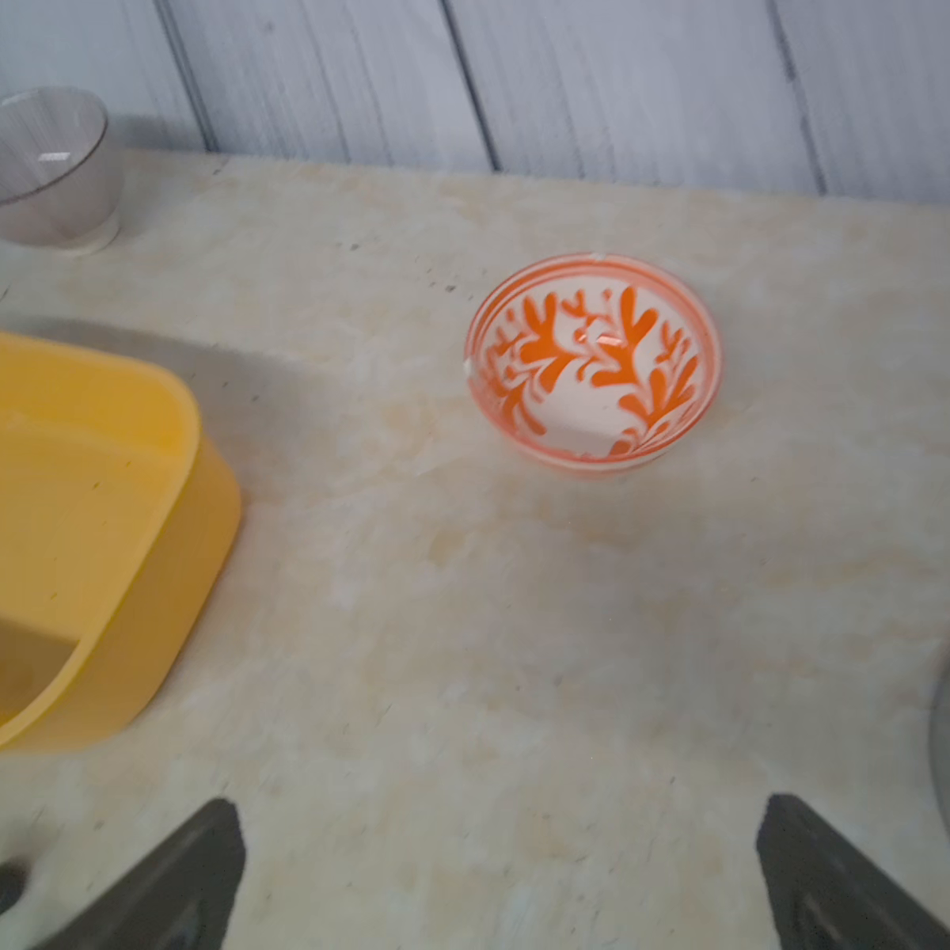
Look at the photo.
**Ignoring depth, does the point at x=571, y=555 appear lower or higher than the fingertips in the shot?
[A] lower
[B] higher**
B

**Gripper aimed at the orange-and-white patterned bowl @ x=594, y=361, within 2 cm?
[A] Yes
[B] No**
B

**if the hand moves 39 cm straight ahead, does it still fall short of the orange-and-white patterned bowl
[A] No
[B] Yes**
A

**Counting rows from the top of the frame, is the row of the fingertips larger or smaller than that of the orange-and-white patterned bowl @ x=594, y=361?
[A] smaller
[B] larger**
B

